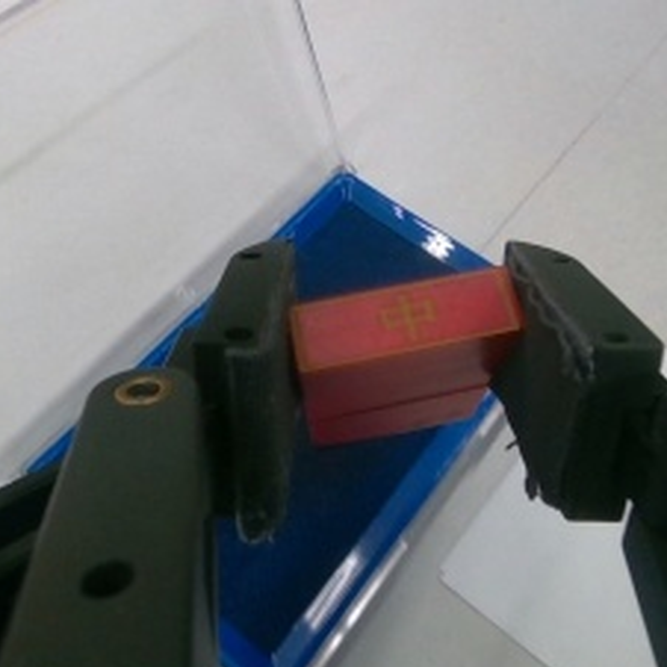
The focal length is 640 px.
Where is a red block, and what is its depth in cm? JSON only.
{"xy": [402, 352], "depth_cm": 9.8}
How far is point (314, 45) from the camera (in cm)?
26.1
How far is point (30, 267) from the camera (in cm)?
20.2
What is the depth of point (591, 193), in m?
0.234
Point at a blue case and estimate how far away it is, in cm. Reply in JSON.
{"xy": [349, 512], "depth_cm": 16.0}
